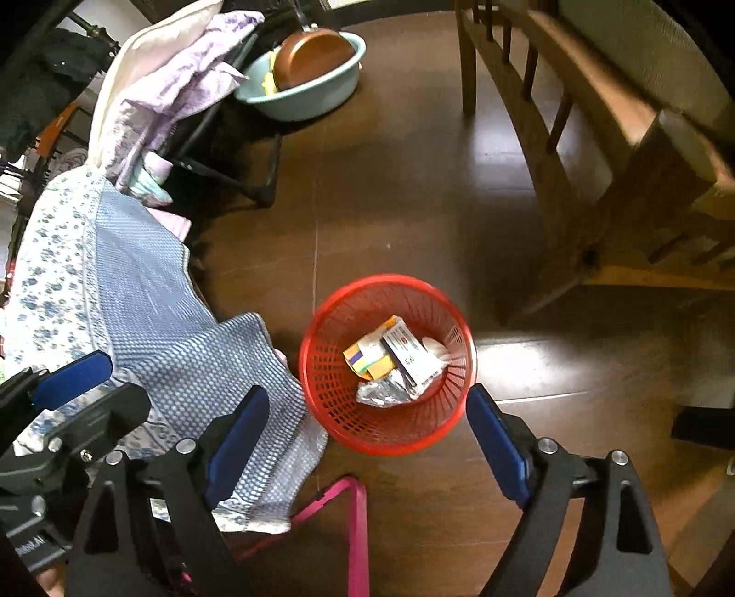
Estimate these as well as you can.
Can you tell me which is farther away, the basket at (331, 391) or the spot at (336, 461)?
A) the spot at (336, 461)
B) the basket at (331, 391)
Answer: A
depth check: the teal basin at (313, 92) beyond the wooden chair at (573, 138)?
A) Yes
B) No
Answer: A
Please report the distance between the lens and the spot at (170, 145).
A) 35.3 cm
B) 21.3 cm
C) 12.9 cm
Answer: A
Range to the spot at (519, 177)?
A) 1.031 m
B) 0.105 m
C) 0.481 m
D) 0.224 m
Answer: C
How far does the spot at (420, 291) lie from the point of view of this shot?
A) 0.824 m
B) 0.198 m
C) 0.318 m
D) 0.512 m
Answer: C
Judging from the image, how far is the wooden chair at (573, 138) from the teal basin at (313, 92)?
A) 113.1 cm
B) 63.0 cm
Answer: B
